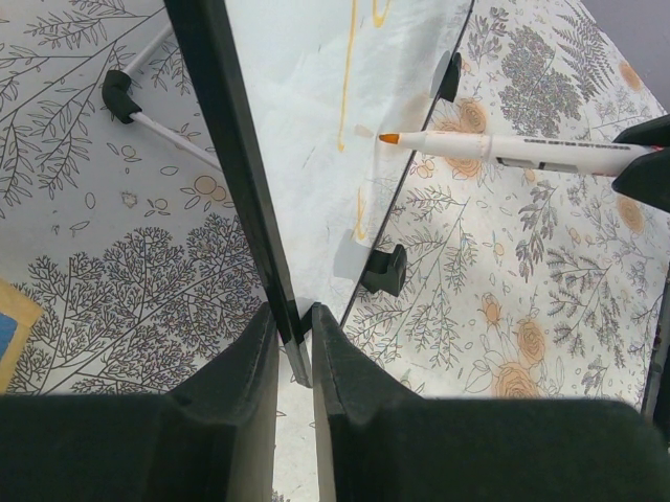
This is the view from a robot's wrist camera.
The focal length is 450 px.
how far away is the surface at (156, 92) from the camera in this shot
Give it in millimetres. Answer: 216 mm
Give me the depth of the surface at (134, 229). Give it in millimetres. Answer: 189 mm
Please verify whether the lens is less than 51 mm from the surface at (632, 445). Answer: yes
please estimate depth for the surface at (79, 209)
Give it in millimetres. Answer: 179 mm
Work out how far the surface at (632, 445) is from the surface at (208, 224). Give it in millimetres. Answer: 195 mm
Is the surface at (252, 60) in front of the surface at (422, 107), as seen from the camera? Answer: yes
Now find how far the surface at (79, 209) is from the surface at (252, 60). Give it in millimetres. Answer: 150 mm
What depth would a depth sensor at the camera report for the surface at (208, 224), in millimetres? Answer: 209 mm
